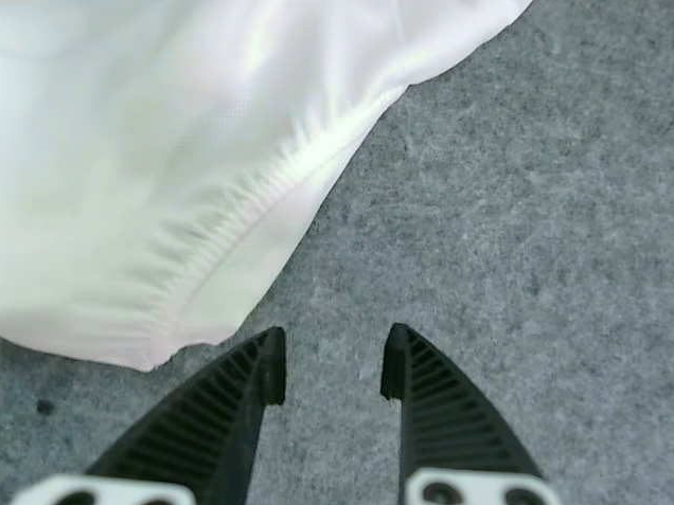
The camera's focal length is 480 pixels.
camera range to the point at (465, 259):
19 centimetres
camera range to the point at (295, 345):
19 centimetres
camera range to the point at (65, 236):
17 centimetres
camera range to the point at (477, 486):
7 centimetres
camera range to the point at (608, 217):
20 centimetres
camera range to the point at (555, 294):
19 centimetres
